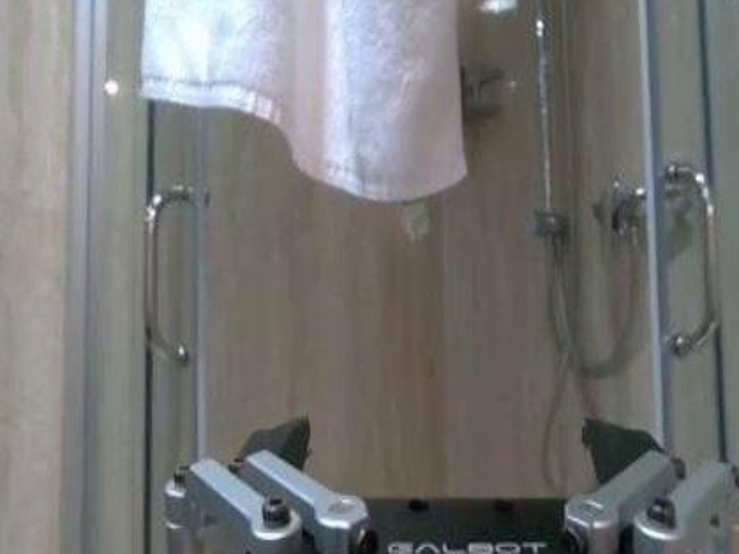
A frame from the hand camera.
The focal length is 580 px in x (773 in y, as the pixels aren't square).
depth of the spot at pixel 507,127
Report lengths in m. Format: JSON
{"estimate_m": 1.34}
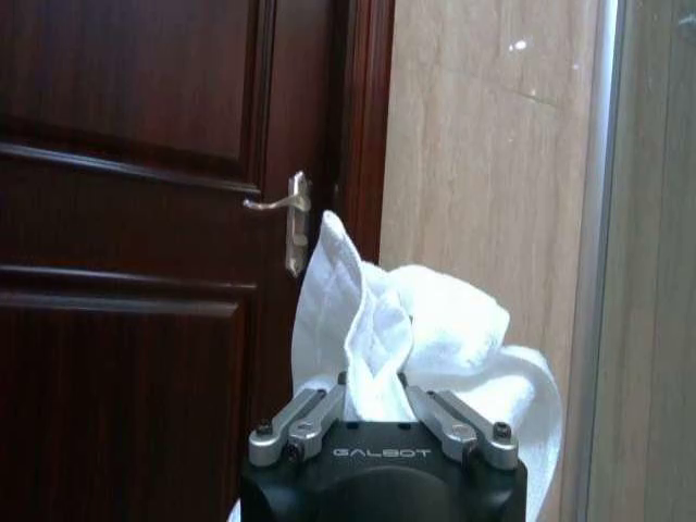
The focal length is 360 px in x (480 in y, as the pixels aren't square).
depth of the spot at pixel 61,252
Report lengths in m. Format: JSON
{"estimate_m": 0.55}
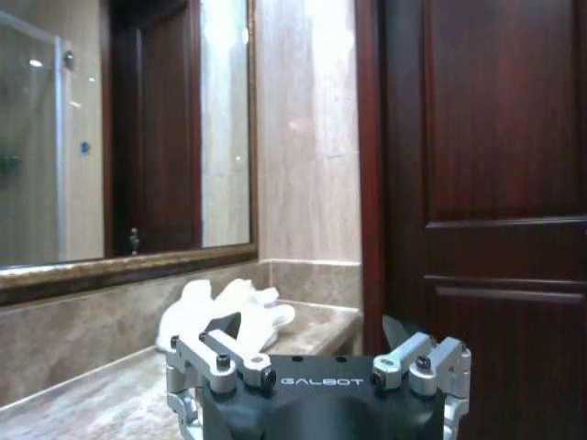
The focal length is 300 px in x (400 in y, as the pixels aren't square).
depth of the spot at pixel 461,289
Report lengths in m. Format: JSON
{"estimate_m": 0.98}
